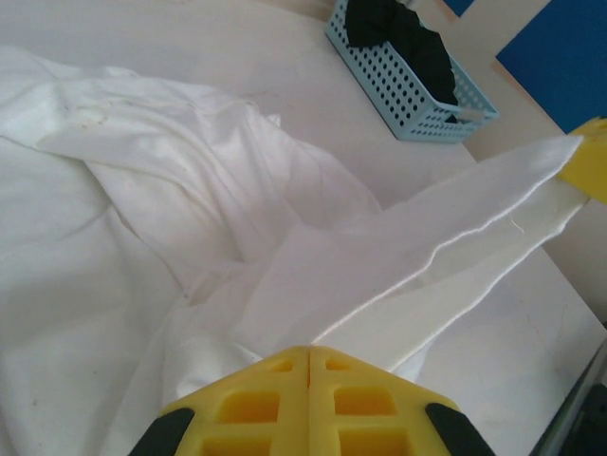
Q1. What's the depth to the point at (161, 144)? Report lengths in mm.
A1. approximately 281 mm

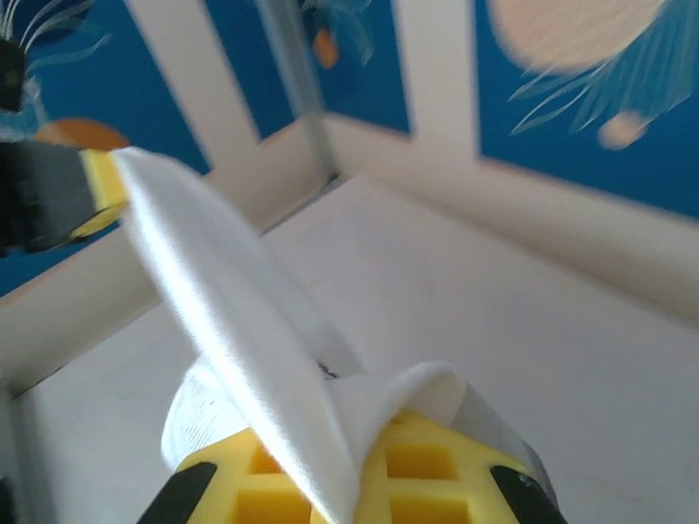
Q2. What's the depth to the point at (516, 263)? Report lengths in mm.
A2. approximately 630 mm

